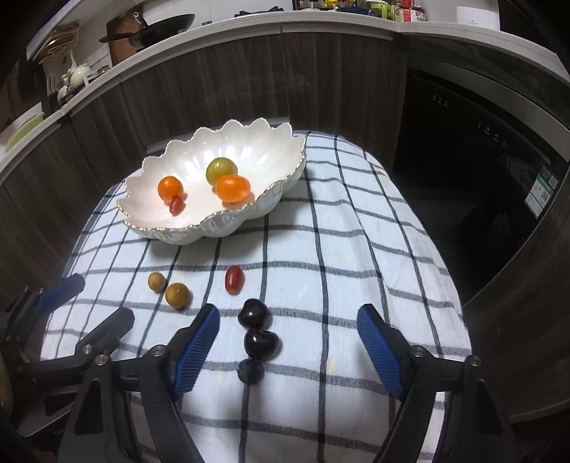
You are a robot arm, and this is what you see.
Tell me the distance between point (172, 186) and point (361, 144). Give it in centimetres. Round it. Leave out the unit. 70
depth from camera for point (138, 115)
Give it in centimetres. Round it. Leave out the unit. 57
What's the depth to point (460, 249) in centimetres? Round it. Leave out the unit. 44
please estimate depth for point (361, 144)
Give it in centimetres. Round it. Leave out the unit. 73
How much distance lies between point (451, 203) and point (239, 386), point to point in centimetres? Round it. Leave out the unit. 61
How far do you reckon point (460, 249) is from point (407, 102) in centimetres? Round it. Leave out the unit. 49
Distance from camera: which is greater, point (239, 386) or point (407, 102)? point (407, 102)
depth from camera for point (172, 186)
Give it in centimetres. Round it. Leave out the unit. 29
